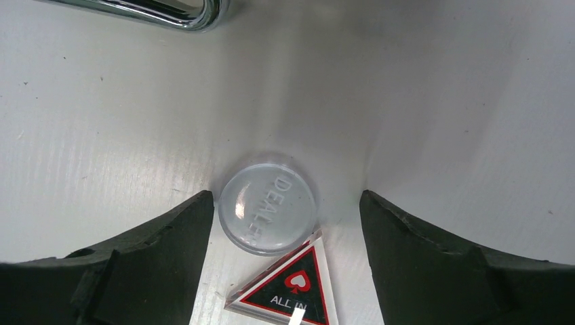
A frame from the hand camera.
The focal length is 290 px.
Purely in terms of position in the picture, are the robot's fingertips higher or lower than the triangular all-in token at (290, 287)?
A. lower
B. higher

B. higher

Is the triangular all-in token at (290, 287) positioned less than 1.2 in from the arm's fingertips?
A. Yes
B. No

B. No

